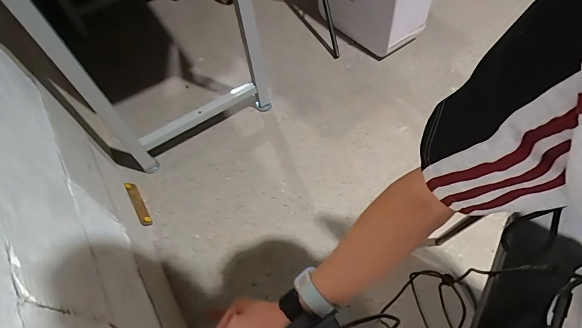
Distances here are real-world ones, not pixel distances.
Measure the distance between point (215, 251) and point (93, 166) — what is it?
0.393 m

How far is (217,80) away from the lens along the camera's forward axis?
144.5 centimetres

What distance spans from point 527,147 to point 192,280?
86.2 centimetres

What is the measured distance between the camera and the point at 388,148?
1095 millimetres

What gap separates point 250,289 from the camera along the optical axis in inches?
36.16

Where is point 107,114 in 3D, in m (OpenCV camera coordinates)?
(-0.477, -0.129, 0.915)

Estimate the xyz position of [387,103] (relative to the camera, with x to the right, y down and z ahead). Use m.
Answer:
(0.337, -0.212, 1.229)

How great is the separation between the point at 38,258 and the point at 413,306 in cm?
75.9

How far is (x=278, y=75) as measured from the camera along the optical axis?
51.75 inches

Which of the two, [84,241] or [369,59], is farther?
[369,59]

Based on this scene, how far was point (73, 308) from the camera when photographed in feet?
1.421

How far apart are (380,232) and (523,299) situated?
0.221 m

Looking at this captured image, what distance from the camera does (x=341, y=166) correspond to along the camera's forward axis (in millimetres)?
1093

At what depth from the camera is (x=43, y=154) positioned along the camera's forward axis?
0.628 metres

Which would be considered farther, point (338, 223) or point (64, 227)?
point (338, 223)

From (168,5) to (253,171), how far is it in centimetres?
144.8

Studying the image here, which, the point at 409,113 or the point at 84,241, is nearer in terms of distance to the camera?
the point at 84,241

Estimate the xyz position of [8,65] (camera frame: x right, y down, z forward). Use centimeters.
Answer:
(-57.7, -20.1, 71.8)

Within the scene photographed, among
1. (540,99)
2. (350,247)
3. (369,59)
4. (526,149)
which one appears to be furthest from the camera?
(369,59)

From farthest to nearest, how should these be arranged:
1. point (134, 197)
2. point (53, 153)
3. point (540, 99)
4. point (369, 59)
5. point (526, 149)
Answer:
point (369, 59), point (134, 197), point (53, 153), point (526, 149), point (540, 99)

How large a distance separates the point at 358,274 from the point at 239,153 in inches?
32.00

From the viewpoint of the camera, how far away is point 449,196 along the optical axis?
33.4 centimetres

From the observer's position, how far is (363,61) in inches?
54.52
